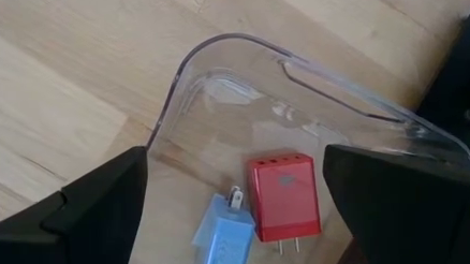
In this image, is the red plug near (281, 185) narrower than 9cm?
Yes
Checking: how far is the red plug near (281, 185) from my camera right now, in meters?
Estimated at 0.25m.
